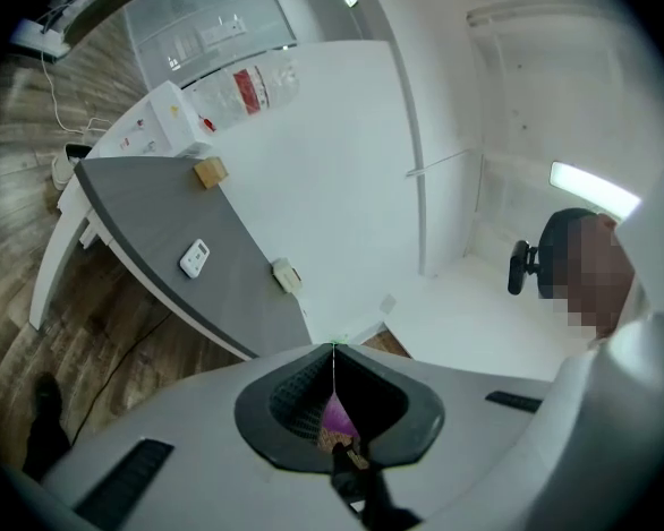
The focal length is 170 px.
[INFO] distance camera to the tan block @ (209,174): 558 mm.
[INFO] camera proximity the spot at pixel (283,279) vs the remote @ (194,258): The remote @ (194,258).
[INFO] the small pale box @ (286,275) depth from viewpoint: 1052 mm.
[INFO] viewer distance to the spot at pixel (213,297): 363 mm.
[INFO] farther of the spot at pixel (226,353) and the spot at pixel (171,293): The spot at pixel (226,353).
